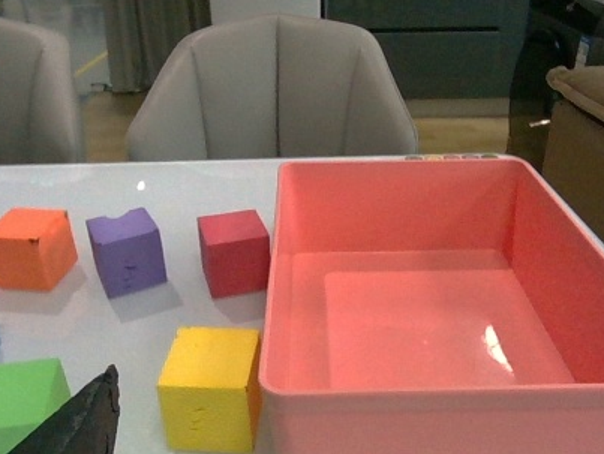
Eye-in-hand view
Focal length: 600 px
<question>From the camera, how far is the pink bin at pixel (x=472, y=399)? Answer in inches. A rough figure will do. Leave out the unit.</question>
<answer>12</answer>
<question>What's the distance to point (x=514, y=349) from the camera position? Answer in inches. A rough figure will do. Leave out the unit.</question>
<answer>20</answer>
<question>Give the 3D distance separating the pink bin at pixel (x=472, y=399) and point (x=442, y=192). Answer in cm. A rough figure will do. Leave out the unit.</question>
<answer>32</answer>
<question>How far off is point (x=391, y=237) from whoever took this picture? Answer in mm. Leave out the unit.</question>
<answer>631</answer>
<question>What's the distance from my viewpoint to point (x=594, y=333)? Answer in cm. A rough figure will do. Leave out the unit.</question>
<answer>43</answer>
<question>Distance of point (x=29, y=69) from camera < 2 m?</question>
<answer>yes</answer>
